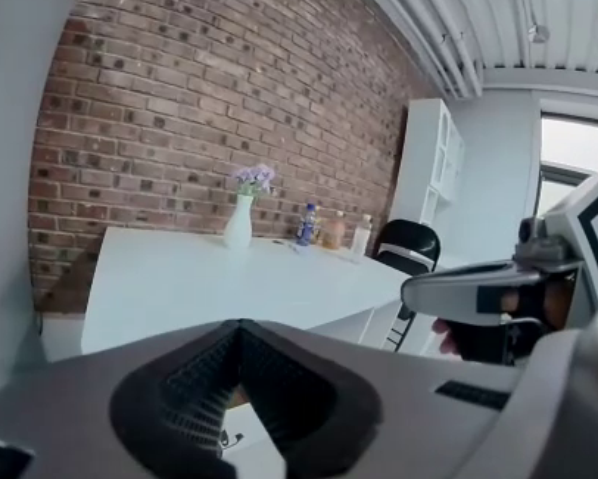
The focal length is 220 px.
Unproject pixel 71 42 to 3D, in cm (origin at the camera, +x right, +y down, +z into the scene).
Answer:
(-69.2, -64.1, 30.3)

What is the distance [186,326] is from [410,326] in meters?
1.579

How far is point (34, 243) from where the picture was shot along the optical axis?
0.431 meters

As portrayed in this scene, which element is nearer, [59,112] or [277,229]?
[59,112]

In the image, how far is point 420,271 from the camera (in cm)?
153.3

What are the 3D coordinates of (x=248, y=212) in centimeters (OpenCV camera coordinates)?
(-18.1, -9.5, 78.6)

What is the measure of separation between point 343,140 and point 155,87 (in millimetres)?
1046

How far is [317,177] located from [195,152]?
2.248 feet

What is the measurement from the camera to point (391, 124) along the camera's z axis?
1593 millimetres

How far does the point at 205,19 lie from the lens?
0.570m

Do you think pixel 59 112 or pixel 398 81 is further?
pixel 398 81

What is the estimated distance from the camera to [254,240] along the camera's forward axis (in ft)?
3.273

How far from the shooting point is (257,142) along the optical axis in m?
0.903

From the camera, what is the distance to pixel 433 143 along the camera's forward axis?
1.526 metres

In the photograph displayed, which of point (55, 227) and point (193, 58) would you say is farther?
point (193, 58)

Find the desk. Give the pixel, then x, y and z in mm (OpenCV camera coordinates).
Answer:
[211,277], at (-221, 104, 543)

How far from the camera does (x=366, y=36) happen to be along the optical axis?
3.866 ft

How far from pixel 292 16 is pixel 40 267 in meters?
1.574
